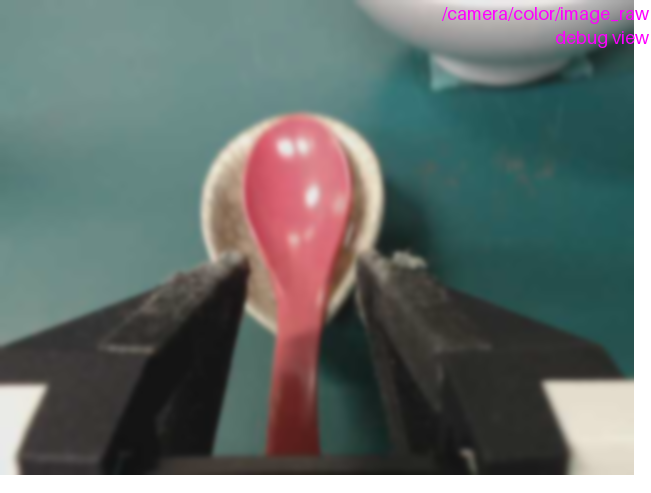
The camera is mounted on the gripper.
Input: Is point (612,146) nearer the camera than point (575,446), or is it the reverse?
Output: point (575,446)
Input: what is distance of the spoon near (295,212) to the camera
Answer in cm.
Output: 21.6
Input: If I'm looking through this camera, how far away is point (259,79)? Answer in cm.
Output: 29.6
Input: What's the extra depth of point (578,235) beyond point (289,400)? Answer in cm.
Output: 5.6
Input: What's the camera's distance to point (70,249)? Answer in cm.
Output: 25.0
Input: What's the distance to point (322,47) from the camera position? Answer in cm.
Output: 30.3
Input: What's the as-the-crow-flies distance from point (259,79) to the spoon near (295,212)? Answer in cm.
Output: 10.5
